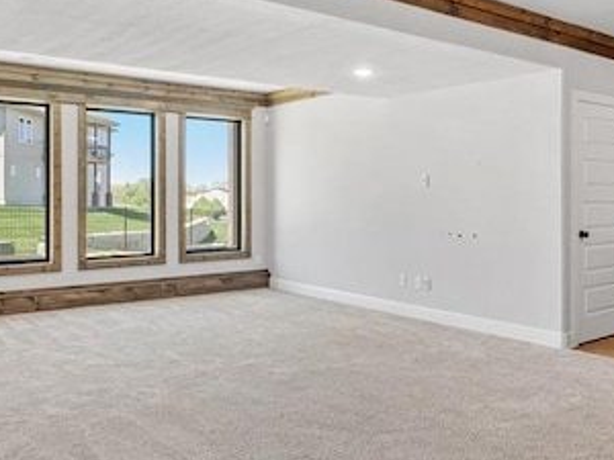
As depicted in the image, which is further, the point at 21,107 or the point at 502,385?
the point at 21,107

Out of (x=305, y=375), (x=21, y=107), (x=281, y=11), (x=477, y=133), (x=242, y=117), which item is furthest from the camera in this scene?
(x=242, y=117)

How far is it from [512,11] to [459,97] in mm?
1763

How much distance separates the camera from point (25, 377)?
15.8ft

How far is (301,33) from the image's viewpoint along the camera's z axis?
14.9 ft

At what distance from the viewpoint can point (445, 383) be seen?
15.2 ft

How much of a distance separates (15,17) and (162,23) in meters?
0.92

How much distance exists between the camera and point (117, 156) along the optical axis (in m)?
8.22

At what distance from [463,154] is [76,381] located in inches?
156

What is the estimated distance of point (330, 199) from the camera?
27.1 ft

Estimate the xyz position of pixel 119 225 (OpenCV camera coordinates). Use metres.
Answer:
(-2.25, -0.06, 8.26)

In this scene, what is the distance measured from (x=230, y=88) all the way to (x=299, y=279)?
2.60 m

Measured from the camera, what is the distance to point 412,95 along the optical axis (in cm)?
707

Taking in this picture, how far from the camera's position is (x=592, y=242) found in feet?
19.5

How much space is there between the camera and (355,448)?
349 centimetres

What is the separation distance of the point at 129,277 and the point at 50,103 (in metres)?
2.19

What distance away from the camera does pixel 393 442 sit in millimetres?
3568

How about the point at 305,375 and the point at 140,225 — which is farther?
the point at 140,225

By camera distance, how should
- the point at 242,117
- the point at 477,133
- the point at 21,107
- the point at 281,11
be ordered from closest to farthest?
1. the point at 281,11
2. the point at 477,133
3. the point at 21,107
4. the point at 242,117

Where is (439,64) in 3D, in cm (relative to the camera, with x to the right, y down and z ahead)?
(107, -135, 549)

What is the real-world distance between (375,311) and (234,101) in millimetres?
3407

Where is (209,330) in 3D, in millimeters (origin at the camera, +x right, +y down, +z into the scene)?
(-902, 922, 6444)

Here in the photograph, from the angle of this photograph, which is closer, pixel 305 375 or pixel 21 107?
pixel 305 375
